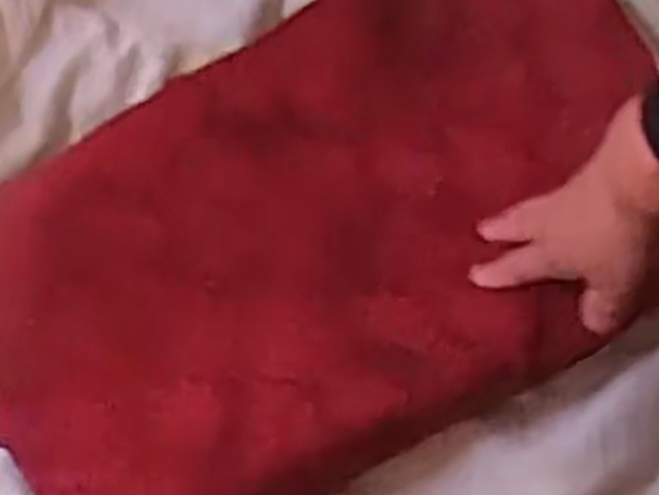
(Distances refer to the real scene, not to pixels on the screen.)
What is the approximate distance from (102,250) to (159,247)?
39 millimetres

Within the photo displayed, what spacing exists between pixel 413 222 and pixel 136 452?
254mm

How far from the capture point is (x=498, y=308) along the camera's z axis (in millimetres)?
782

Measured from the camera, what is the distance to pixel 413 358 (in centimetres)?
76.3

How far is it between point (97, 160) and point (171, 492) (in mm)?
239

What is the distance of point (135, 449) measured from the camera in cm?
70.5

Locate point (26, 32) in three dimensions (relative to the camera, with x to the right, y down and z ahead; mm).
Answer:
(-254, -180, 934)

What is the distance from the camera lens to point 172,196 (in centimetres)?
79.4

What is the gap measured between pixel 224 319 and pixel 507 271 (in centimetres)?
18.7

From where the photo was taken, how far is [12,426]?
0.716 meters

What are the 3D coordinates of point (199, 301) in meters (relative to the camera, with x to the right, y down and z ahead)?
(-0.087, 0.036, 0.763)

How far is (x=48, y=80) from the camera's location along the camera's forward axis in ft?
2.945

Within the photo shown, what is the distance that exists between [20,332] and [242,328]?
0.145m

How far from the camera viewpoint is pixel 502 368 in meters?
0.766

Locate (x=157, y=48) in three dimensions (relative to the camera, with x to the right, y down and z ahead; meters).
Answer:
(-0.132, -0.153, 0.870)

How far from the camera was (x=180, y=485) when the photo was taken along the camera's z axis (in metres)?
0.704

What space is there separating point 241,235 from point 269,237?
2.0cm

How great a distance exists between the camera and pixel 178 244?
77.9cm

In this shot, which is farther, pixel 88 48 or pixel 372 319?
pixel 88 48
